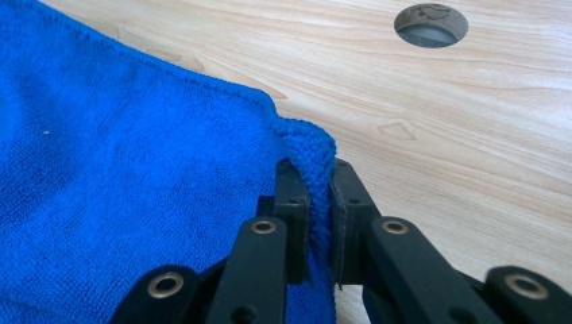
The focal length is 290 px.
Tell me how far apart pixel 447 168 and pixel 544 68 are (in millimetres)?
98

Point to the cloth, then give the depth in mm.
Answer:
(169,182), 166 mm

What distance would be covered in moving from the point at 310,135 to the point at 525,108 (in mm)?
148

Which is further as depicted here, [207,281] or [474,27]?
[474,27]

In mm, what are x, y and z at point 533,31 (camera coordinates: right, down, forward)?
(166, -87, 195)

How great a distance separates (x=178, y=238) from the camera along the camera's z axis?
0.145 m

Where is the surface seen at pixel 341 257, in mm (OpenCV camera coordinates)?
(15, 25, 76)

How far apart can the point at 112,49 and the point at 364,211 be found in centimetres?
20.3

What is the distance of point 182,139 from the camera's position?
0.566 feet

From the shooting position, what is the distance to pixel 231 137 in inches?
6.51

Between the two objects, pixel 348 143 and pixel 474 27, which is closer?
pixel 348 143

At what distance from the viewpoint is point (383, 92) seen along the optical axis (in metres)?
0.187

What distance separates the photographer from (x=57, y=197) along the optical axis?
0.163 meters

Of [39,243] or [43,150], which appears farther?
[43,150]

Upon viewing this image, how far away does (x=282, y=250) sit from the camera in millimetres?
61

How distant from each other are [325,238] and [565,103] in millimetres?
176

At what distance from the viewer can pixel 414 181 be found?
15.5cm

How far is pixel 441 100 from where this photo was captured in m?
0.178
